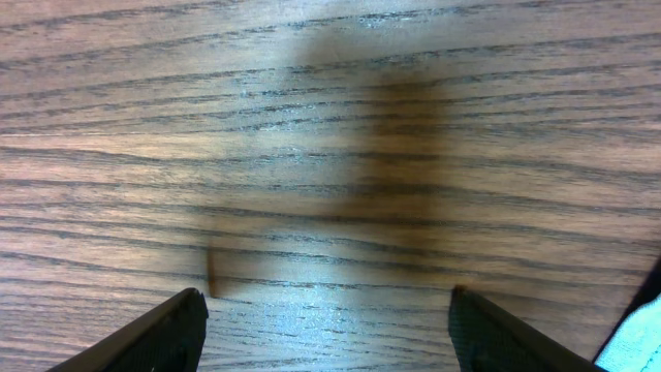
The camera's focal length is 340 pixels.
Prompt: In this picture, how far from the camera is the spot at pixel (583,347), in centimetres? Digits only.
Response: 9.7

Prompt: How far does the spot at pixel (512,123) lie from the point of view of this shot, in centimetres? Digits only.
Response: 8.1

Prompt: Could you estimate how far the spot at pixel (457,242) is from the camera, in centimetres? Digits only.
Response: 9.1

